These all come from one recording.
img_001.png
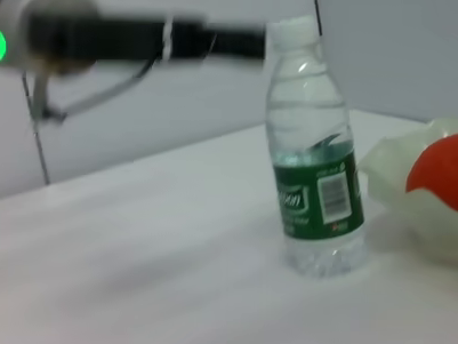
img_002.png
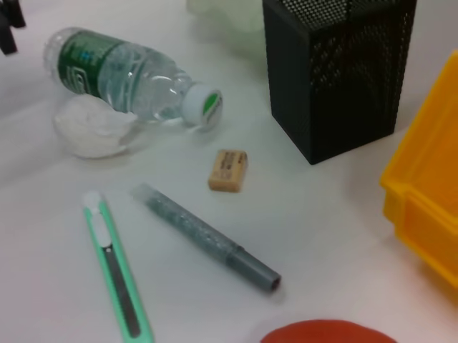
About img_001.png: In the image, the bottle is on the right.
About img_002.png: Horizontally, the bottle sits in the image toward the left.
